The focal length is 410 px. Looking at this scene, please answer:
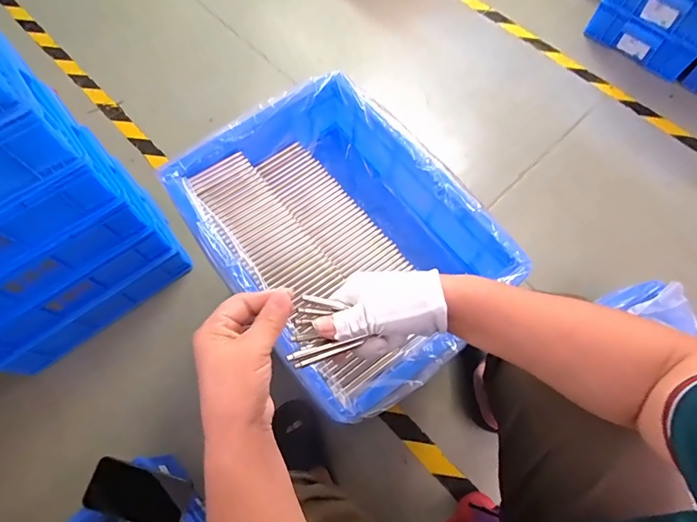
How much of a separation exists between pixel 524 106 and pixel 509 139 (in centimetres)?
9.8

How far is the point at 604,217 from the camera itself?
45.67 inches

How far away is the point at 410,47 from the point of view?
126.7 centimetres

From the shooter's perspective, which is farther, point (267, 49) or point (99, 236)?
point (267, 49)

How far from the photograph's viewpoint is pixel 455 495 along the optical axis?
757 millimetres

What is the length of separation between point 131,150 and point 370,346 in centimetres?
95.3

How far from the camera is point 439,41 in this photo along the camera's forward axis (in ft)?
4.086

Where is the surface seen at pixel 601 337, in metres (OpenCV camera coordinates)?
(0.216, 0.066, 0.347)

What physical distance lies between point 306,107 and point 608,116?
3.009ft

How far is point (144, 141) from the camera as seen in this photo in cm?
104.8

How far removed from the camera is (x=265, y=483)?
12.16 inches

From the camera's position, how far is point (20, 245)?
597mm

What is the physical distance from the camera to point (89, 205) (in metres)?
0.626

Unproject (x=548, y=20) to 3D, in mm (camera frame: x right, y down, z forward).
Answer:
(587, -708, 1193)

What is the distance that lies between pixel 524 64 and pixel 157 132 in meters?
1.035

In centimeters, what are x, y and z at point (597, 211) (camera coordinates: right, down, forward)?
(71.7, -14.2, 116.7)

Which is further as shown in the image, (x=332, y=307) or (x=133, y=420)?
(x=133, y=420)

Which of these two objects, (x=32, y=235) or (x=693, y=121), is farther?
(x=693, y=121)

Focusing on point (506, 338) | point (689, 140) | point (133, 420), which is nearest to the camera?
point (506, 338)

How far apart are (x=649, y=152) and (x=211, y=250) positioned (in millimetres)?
1131

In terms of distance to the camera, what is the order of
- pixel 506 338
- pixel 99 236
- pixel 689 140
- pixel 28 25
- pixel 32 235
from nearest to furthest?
pixel 506 338, pixel 32 235, pixel 99 236, pixel 689 140, pixel 28 25

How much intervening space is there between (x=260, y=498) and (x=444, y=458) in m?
0.582

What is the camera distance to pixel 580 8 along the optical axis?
1118 mm
